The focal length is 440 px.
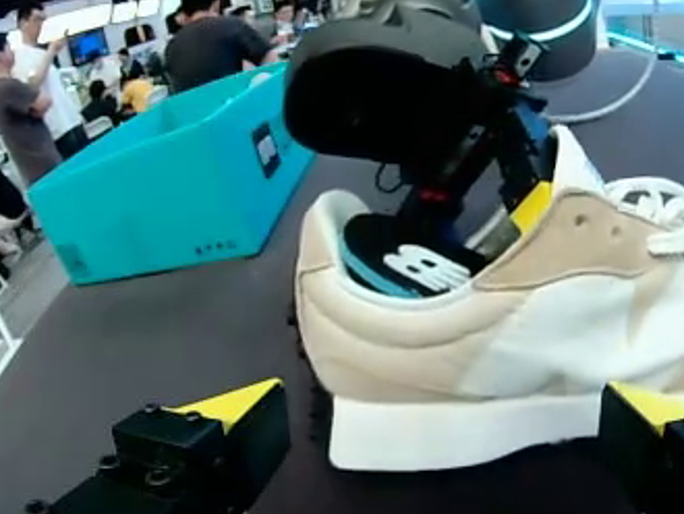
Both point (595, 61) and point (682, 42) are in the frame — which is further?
point (682, 42)

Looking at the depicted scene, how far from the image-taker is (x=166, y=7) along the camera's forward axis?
6.699 m

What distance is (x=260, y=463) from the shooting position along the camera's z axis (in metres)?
0.093

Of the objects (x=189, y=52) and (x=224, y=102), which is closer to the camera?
(x=224, y=102)

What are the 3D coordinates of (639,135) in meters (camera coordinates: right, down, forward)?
(0.341, -0.140, 0.410)

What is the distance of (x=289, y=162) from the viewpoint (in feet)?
1.755

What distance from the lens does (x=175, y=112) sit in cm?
73.3

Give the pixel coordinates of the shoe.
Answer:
[577, 316]

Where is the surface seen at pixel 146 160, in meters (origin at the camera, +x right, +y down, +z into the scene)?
(-0.191, -0.085, 0.384)

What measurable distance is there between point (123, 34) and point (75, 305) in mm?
7874

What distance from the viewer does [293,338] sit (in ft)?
1.018

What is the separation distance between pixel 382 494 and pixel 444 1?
27.9 centimetres

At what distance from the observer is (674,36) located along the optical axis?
293.7 cm

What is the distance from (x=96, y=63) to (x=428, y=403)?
6.865m

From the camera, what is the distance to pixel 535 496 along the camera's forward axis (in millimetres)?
164

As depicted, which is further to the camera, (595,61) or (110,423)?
(595,61)

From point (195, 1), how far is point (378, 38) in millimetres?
2039

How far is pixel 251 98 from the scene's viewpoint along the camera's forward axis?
0.448 metres
